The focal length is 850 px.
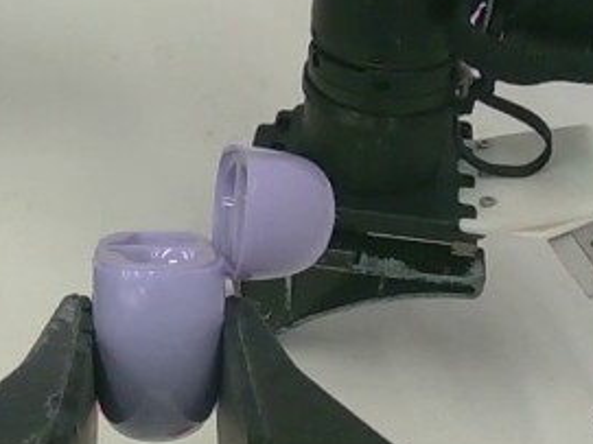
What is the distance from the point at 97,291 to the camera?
0.402 feet

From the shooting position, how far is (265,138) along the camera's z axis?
1.241 feet

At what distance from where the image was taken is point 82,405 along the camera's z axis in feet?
0.338

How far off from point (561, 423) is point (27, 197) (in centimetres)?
29.5

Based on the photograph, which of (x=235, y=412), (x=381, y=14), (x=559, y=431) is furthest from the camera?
(x=559, y=431)

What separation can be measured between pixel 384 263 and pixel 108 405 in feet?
0.750

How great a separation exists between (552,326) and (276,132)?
0.208m

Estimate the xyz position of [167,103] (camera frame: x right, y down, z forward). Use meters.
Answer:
(-0.084, -0.077, 0.548)

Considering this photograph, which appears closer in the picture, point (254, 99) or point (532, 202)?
point (532, 202)

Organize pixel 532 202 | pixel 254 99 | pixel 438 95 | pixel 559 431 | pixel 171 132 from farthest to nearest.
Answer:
pixel 254 99
pixel 171 132
pixel 559 431
pixel 532 202
pixel 438 95

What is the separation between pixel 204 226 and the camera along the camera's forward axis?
470 mm

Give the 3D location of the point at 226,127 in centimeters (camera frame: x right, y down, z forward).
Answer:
(-4.6, -6.0, 54.4)

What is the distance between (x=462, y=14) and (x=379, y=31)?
27 mm

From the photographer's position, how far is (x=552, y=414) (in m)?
0.440

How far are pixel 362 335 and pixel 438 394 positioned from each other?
4.6 centimetres

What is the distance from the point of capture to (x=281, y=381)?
10.4 cm

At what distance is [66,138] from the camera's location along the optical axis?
493 millimetres

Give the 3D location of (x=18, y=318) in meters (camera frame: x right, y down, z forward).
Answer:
(-0.130, 0.045, 0.387)

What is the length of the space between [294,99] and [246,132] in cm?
6.0

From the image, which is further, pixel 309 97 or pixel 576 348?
pixel 576 348

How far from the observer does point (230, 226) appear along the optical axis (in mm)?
130

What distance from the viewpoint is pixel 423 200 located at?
1.086ft
